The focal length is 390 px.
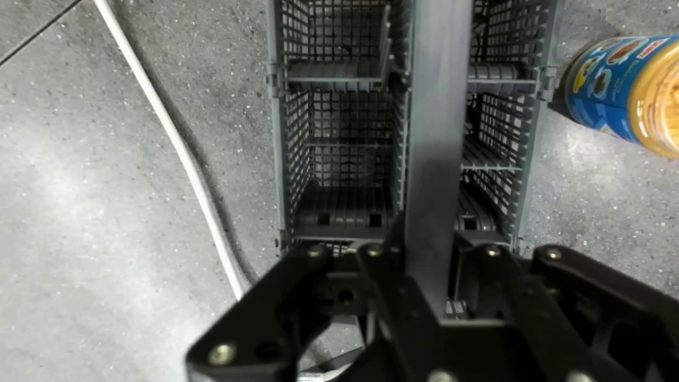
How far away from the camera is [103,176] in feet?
1.37

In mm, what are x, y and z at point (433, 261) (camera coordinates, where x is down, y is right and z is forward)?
(23, 30, 130)

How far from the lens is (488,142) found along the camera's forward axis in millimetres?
295

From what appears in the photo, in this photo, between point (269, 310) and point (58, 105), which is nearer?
point (269, 310)

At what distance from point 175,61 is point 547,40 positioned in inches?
12.60

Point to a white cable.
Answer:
[175,138]

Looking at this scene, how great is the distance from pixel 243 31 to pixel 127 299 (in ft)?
1.11

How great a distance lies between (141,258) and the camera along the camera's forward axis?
0.44 metres

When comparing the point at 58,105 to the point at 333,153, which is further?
the point at 58,105

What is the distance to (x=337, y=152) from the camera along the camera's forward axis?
0.35m

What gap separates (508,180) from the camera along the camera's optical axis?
266 mm

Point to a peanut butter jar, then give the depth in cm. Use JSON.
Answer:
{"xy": [604, 85], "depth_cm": 26.3}

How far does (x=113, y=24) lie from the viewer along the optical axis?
364mm

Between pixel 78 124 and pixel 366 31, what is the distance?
0.31m

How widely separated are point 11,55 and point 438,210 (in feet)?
1.56

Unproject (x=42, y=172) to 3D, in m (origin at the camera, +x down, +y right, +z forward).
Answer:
(-0.021, -0.328, 0.426)

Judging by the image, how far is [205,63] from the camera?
14.56 inches

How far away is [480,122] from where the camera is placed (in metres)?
0.31

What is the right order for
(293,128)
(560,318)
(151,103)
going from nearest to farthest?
(560,318) < (293,128) < (151,103)
